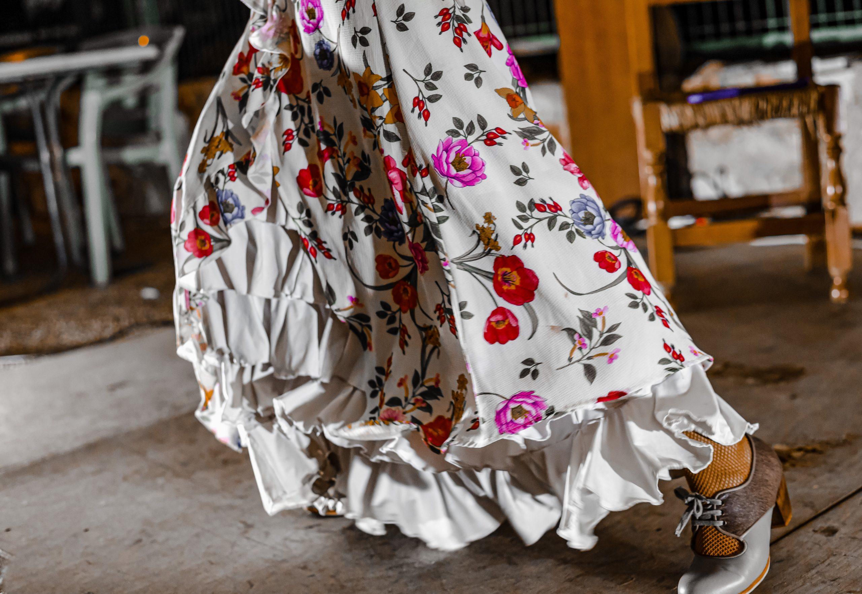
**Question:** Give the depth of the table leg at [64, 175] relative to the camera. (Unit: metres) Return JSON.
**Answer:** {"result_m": 3.63}

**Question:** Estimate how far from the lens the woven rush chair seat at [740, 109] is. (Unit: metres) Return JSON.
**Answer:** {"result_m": 2.73}

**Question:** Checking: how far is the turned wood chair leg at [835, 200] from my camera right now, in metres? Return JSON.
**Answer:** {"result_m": 2.78}

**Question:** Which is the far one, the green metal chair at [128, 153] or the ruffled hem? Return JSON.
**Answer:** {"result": "green metal chair"}

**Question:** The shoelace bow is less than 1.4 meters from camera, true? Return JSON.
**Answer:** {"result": false}

